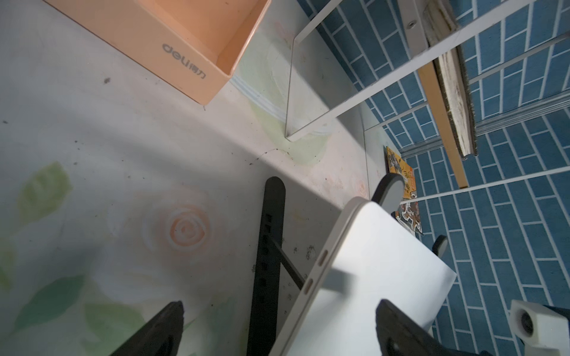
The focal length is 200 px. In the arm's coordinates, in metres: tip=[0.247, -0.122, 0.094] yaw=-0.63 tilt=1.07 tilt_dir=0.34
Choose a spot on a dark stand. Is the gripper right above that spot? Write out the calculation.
Dark stand: at (268, 247)
Going straight down, the gripper lands at: (199, 285)
Offset right in the picture ≈ 0.062 m
Offset up in the picture ≈ 0.028 m
Picture right, in the arm's axes = (cos(yaw), sin(yaw)) = (cos(-0.63), sin(-0.63)) = (0.808, -0.589)
Picture up, in the arm's axes = (-sin(yaw), cos(yaw)) = (0.589, 0.808)
Move = offset right × picture right + offset up × picture up = 0.062 × (0.808, -0.589) + 0.028 × (0.589, 0.808) = (0.067, -0.014) m
Target = tip + move = (0.247, -0.122) + (0.067, -0.014) = (0.314, -0.136) m
Distance to move = √(0.067² + (-0.014)²) = 0.068 m
Lined up (within 0.02 m)? 0.068 ≥ 0.02, so no
